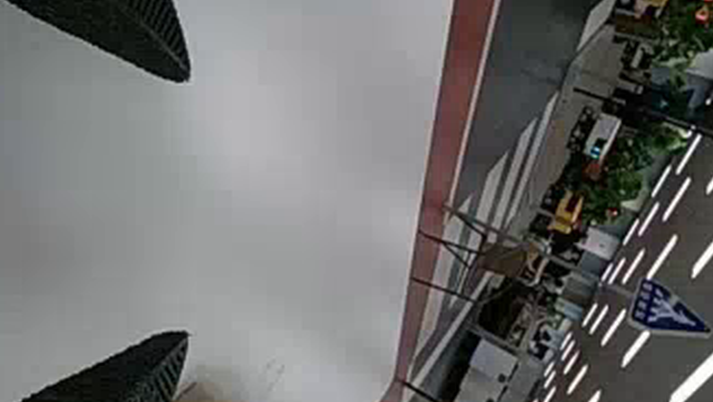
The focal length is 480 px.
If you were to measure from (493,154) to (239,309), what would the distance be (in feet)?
13.66

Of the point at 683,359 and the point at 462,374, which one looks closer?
the point at 683,359

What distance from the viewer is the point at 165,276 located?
0.30 meters

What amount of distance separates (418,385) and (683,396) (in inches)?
113.80

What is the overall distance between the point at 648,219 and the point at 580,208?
1591 millimetres

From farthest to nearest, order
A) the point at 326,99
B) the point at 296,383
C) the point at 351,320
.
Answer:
the point at 351,320 > the point at 296,383 > the point at 326,99

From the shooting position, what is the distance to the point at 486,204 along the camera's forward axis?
4.88 metres

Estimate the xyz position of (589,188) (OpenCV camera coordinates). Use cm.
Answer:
(430.6, -22.3, 851.8)

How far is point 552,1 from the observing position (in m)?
3.91

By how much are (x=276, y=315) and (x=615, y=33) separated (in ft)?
26.78

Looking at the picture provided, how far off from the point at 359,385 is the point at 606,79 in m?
7.23

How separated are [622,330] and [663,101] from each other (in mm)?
3665

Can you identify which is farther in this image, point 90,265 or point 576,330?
point 576,330

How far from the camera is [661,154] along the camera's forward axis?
8372 mm

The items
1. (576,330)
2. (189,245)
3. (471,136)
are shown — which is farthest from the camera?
(576,330)

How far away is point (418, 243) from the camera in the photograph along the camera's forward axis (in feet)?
11.73

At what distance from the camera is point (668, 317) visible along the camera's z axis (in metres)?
2.94

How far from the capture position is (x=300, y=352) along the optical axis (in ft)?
1.76

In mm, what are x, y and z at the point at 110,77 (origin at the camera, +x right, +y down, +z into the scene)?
(-111, -56, 219)

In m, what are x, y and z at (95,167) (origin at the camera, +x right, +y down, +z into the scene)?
(-0.125, -0.016, 0.232)

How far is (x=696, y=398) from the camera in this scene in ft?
14.47

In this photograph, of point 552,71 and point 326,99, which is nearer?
point 326,99

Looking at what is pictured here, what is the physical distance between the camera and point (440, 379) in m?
7.13
